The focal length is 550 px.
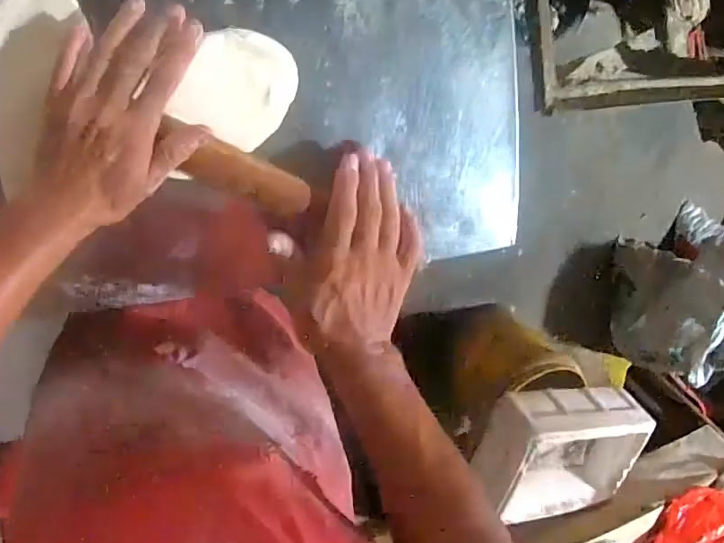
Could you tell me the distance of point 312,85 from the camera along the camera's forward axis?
0.424 m

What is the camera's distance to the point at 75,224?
34.5cm

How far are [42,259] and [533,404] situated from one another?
1.029 meters

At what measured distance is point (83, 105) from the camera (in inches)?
12.73

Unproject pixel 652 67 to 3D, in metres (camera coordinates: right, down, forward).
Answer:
(0.477, -0.300, 0.742)

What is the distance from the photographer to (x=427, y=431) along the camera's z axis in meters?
0.428

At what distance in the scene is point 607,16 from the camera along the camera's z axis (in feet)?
3.801

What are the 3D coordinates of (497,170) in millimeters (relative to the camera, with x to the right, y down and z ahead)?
(128, -89, 495)

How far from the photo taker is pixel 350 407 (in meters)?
0.469

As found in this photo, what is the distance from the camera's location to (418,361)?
4.864 feet

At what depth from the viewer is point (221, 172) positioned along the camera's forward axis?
397 mm

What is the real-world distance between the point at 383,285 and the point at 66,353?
0.424 metres

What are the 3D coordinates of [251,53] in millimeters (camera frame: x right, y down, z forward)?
(-79, -163, 384)

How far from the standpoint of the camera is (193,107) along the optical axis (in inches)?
15.16

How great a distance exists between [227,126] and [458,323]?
3.723ft

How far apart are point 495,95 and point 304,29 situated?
0.591 feet
